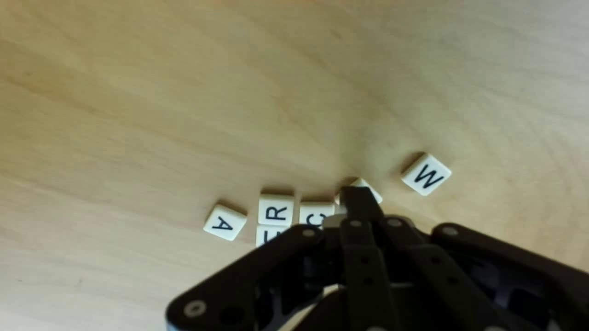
If the robot turned its wrist camera as little as possible so that the lettered tile @ (428, 173) ended up dead centre, would it turn right or left?
right
Turn the image upside down: which of the partly hidden tile @ (262, 232) or the lettered tile @ (428, 173) would now appear higher?
the partly hidden tile
